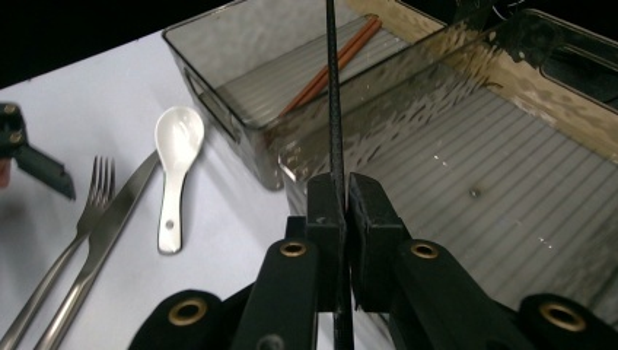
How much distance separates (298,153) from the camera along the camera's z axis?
0.20 meters

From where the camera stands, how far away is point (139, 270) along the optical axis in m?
0.23

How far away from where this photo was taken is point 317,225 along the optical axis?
0.243 feet

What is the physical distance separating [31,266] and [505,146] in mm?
390

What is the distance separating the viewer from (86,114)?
1.077ft

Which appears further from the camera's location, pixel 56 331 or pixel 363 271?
pixel 56 331

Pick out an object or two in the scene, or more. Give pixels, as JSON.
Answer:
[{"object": "black chopstick", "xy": [334, 110]}]

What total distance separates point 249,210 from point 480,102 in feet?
0.79

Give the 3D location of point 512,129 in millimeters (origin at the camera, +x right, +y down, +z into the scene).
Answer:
(184, -42, 285)

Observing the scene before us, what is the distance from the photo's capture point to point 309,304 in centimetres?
5.4

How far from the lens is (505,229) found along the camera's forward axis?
0.23 meters

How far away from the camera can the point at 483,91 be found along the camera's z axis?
316 millimetres

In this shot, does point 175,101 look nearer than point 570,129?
No

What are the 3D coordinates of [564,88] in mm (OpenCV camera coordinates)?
(221, -75, 271)

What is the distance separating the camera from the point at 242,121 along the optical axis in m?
0.20

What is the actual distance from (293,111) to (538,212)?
19.9 centimetres

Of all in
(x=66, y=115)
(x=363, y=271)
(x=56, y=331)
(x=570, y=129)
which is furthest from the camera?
(x=66, y=115)

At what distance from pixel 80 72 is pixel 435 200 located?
41.2cm
